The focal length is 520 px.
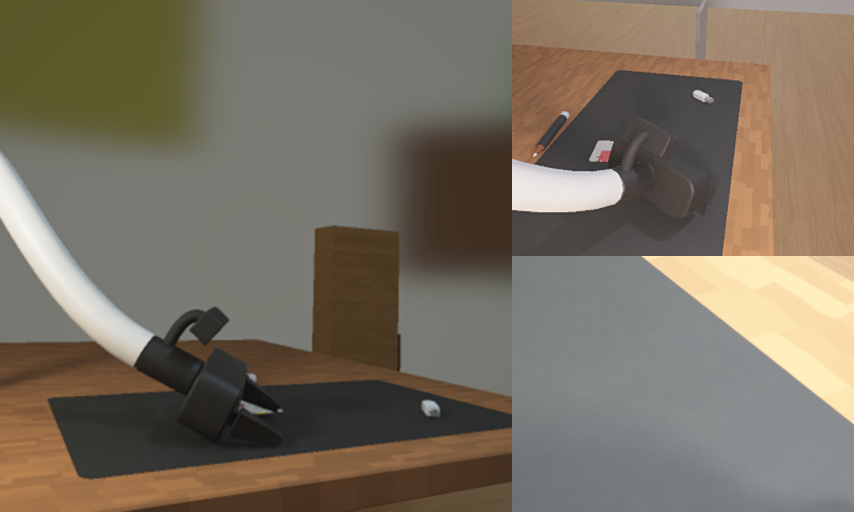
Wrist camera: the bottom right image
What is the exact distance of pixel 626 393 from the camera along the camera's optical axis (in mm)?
158

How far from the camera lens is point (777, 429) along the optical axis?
0.146m

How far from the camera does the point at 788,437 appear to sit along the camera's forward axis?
0.143 meters

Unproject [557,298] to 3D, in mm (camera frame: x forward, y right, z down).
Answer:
(205, -49, -33)

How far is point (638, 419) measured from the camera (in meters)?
0.149

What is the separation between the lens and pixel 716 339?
0.181 meters

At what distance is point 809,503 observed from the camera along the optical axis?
0.125 metres

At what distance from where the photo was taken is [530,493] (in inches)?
4.99

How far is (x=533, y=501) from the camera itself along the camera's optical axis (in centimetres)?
12.5

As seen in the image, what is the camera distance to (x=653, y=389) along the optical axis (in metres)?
0.160
